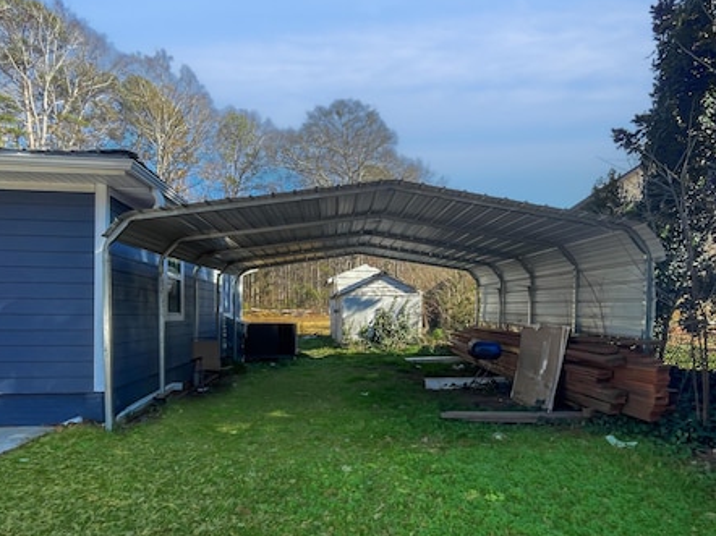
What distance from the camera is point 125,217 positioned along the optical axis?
5666 mm

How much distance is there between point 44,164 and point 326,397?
475 centimetres

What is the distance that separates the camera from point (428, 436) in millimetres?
5782

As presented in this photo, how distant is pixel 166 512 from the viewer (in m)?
3.51

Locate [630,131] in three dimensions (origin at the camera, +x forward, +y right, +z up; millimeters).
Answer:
(9292, 4509, 2247)

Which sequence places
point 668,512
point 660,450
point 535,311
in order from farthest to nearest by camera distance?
1. point 535,311
2. point 660,450
3. point 668,512

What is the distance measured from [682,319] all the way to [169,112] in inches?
971

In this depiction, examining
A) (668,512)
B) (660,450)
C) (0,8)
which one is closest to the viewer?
(668,512)

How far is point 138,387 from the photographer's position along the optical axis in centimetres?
713

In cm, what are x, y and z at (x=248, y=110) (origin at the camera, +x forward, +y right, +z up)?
(2973, -582, 833)

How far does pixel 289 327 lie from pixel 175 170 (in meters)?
15.3

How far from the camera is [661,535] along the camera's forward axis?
10.8 feet

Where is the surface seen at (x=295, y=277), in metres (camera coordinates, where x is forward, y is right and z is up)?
(26.54, -2.98, -0.47)

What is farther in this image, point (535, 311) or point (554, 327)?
point (535, 311)

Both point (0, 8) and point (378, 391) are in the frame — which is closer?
point (378, 391)

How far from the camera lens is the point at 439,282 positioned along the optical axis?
19.7 metres

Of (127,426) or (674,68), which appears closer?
(127,426)

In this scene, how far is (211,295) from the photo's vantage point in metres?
12.0

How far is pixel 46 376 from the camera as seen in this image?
5.95m

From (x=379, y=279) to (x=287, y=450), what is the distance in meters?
11.9

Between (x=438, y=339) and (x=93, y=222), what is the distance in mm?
12599

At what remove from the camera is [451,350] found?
13.7m

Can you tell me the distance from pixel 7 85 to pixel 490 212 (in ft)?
69.9
